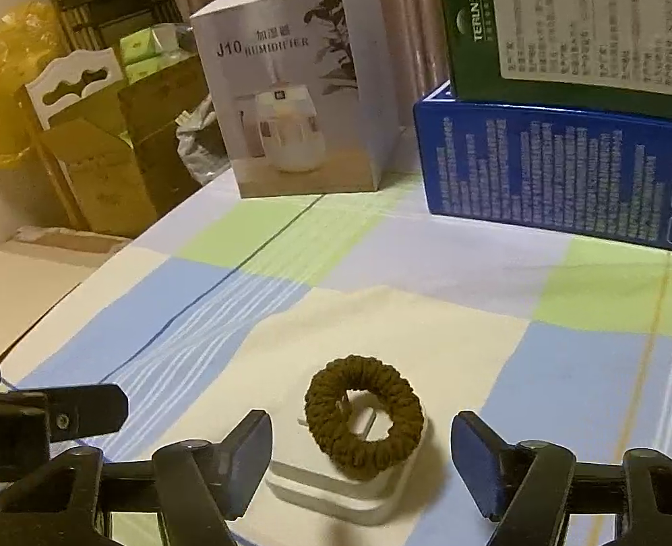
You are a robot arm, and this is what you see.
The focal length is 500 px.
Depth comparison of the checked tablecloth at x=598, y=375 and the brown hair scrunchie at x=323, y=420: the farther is the checked tablecloth.
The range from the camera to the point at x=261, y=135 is 42.3 centimeters.
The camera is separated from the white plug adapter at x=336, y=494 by 18.8 centimeters.
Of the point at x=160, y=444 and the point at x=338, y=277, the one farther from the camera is the point at x=338, y=277.
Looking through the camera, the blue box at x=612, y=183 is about 28.5 centimeters away.
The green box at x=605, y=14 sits 23.1 centimeters from the camera.
